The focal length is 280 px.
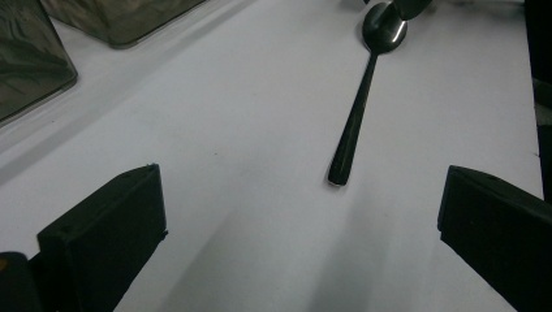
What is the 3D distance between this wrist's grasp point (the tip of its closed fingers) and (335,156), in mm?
48

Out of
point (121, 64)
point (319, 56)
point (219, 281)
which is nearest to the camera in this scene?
point (219, 281)

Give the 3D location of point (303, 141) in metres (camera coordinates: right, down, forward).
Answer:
(0.016, -0.009, 0.160)

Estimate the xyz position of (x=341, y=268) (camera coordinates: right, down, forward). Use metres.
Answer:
(0.028, 0.048, 0.120)

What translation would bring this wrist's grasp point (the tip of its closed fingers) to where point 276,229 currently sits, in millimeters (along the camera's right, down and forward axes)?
(-9, 25, 13)

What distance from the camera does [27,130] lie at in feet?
0.467

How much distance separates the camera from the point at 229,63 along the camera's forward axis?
0.635 ft

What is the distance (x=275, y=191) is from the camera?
0.454 feet

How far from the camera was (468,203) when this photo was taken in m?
0.073

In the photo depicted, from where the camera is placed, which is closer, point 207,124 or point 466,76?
point 207,124

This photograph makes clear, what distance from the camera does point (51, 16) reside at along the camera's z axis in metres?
0.200

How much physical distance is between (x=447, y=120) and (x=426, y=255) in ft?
0.327

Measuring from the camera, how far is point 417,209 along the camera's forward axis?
141mm

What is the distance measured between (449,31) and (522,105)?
0.097 metres

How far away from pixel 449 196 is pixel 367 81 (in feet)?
0.445

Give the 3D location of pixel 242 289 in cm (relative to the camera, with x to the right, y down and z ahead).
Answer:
(-1.3, 5.2, 11.0)

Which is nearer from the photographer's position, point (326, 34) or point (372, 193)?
point (372, 193)

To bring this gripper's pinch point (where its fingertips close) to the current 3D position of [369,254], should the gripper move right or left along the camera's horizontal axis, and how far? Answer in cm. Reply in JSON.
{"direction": "right", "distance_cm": 3.2}

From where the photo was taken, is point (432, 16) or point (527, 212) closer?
point (527, 212)

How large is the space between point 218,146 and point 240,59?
79 mm

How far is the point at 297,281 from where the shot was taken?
114 millimetres

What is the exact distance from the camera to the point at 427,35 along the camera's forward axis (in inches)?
9.81

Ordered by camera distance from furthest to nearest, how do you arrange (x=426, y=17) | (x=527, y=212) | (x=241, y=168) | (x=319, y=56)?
(x=426, y=17) → (x=319, y=56) → (x=241, y=168) → (x=527, y=212)

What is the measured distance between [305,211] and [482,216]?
0.075 metres

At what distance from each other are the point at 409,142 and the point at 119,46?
196 mm

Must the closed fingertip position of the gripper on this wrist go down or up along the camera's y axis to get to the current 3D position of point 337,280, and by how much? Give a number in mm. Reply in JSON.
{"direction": "down", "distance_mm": 44}

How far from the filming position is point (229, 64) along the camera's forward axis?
7.57 inches
